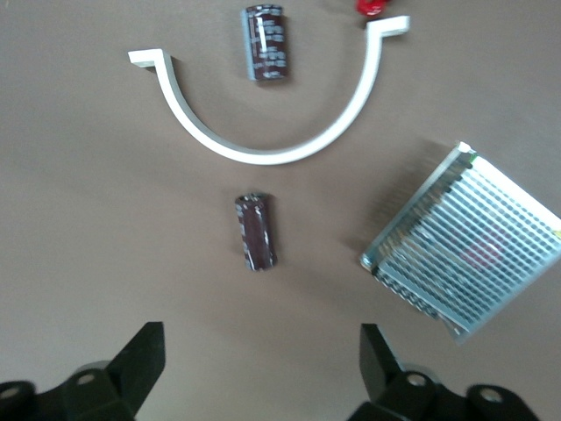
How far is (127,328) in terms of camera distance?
353 millimetres

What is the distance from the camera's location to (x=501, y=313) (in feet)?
1.03

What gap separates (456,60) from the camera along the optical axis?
0.25 m

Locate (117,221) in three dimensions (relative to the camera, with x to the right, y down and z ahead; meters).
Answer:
(-0.154, 0.007, 0.314)

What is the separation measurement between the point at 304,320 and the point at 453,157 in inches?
7.85

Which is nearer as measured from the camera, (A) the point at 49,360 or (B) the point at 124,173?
(B) the point at 124,173

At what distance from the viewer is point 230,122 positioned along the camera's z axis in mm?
278

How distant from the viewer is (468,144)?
0.881ft

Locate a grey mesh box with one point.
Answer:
(473,241)

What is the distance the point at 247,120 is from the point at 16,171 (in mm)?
219

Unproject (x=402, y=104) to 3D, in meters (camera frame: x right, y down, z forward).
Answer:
(0.093, -0.085, 0.263)

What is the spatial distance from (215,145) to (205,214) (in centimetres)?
7.1

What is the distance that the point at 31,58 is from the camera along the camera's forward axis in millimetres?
273

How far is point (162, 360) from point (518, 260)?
10.16 inches

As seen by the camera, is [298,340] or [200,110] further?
[298,340]

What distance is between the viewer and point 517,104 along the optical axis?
256 mm

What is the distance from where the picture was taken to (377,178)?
0.28 m

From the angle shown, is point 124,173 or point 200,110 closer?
point 200,110
